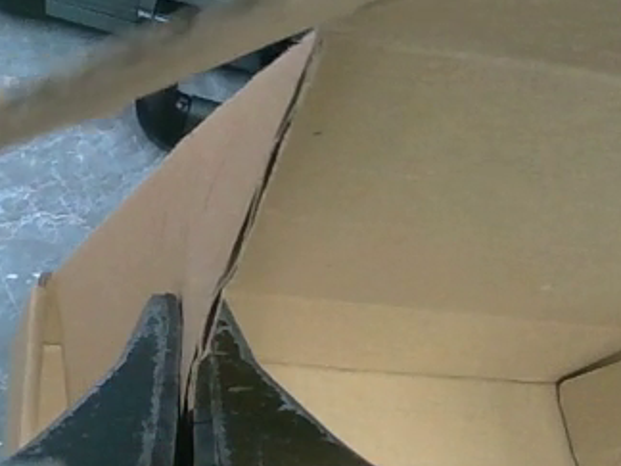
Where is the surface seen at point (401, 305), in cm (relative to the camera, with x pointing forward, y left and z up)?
(25.7, -2.6, -2.2)

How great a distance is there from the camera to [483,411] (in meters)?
0.353

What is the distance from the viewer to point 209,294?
0.122m

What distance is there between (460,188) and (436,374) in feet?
0.627

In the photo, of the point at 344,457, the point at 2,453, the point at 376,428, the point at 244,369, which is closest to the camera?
the point at 344,457

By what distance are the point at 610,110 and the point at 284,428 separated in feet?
0.263

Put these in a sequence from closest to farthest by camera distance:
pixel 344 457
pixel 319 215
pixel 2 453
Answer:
pixel 344 457
pixel 319 215
pixel 2 453

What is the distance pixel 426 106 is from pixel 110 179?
260mm

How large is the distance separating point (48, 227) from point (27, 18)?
11.4 centimetres

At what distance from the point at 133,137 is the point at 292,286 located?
17.9cm

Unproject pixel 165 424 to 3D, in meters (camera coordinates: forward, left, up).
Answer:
(0.089, 0.016, -0.021)

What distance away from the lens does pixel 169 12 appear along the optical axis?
0.362 m

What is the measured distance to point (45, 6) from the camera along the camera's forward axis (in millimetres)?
369

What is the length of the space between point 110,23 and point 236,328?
285mm

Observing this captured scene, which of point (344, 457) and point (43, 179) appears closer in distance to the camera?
point (344, 457)

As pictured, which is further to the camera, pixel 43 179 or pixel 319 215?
pixel 43 179

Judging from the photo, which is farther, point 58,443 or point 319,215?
point 319,215

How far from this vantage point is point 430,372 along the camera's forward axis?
1.124ft

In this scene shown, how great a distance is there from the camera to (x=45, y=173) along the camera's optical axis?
0.359 metres

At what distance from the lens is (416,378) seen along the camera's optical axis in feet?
1.137

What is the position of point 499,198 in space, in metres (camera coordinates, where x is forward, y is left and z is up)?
(0.176, -0.038, 0.007)

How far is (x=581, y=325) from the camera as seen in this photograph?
0.289 metres

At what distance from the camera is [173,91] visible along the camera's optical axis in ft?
1.199
